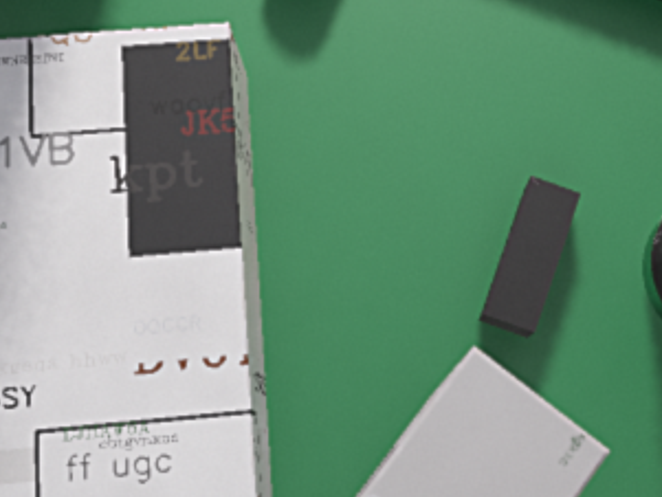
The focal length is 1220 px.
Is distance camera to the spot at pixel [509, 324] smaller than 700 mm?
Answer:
Yes
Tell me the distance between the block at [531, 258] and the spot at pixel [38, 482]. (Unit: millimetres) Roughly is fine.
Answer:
178
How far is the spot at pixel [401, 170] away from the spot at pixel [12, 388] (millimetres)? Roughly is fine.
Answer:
158
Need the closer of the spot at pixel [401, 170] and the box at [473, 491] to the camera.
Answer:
box at [473, 491]
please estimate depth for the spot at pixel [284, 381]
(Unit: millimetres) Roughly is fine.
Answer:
447
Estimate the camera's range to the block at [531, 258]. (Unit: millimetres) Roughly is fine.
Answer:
429
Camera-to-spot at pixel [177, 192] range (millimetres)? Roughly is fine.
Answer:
400
